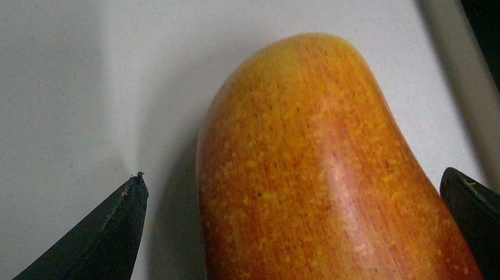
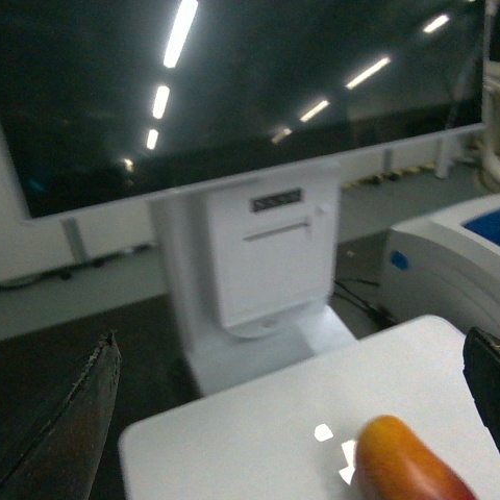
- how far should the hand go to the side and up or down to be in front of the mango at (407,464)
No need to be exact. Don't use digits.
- Right: four inches, down: seven inches
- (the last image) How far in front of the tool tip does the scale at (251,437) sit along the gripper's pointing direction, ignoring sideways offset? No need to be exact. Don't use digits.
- Six inches
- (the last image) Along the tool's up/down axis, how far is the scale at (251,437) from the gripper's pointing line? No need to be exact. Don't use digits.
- Down: ten inches
